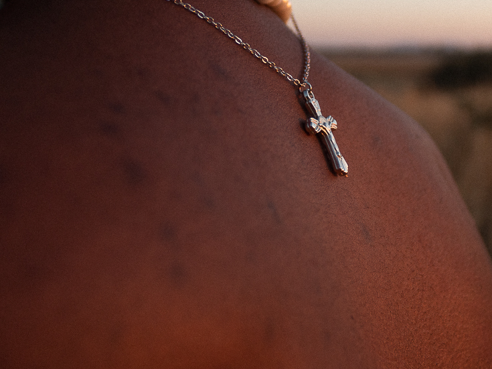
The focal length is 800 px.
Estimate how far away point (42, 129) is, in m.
0.258
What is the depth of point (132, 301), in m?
0.243
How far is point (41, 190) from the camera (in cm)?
25.0
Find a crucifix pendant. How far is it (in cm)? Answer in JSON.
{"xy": [324, 132], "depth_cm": 32.0}
